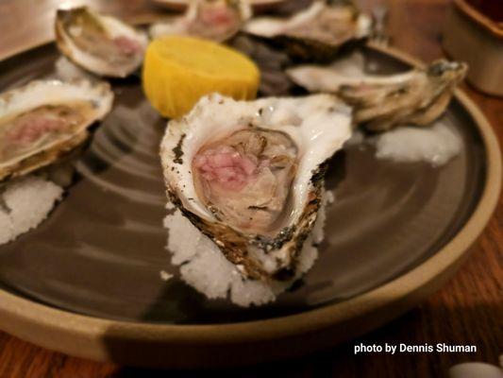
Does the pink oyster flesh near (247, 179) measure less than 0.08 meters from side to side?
yes

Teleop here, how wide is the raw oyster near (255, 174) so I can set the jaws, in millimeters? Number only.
58

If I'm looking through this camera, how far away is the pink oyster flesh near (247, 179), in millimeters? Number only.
233

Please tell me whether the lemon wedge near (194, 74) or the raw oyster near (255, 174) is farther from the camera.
lemon wedge

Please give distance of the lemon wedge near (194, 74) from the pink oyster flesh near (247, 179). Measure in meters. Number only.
0.062

